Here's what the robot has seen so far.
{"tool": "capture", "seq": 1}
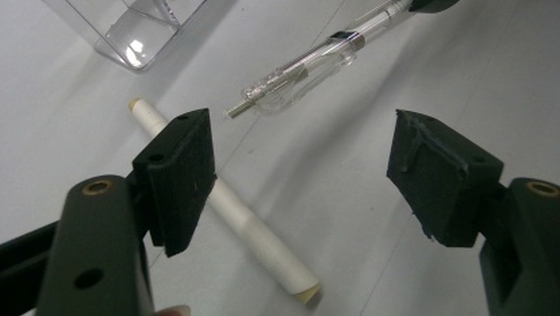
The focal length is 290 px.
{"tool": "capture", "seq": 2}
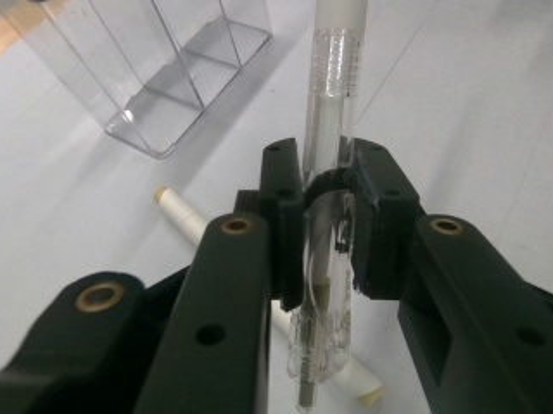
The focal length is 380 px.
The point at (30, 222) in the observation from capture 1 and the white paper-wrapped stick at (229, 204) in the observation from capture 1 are 12 cm apart.
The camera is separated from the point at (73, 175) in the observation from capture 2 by 24 cm.
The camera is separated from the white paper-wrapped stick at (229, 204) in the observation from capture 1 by 14 cm.
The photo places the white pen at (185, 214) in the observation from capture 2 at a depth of 19 cm.
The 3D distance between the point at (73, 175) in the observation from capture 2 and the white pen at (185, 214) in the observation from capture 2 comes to 9 cm.
